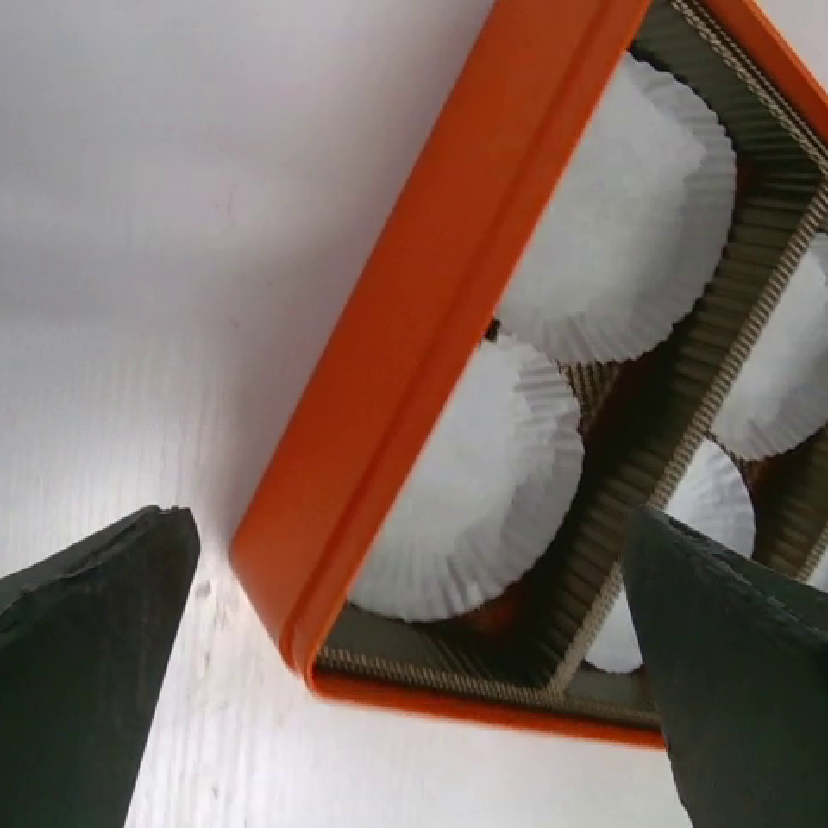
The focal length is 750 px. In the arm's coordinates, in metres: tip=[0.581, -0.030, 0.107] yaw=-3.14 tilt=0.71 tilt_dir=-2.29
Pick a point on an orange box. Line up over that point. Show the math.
Orange box: pixel (552, 43)
Where the gripper would land: (253, 386)
Offset right in the image ≈ 0.075 m
Offset up in the image ≈ 0.094 m
Image right, in the arm's axes = (cos(yaw), sin(yaw)) = (cos(-3.14), sin(-3.14)) = (-1.000, -0.002)
Image up, in the arm's axes = (-sin(yaw), cos(yaw)) = (0.002, -1.000)
Move = offset right × image right + offset up × image up = 0.075 × (-1.000, -0.002) + 0.094 × (0.002, -1.000) = (-0.075, -0.094) m
Goal = tip + move = (0.581, -0.030) + (-0.075, -0.094) = (0.506, -0.124) m
Distance to move = √((-0.075)² + (-0.094)²) = 0.120 m
Lined up before the move (within 0.02 m)? 0.120 ≥ 0.02, so no
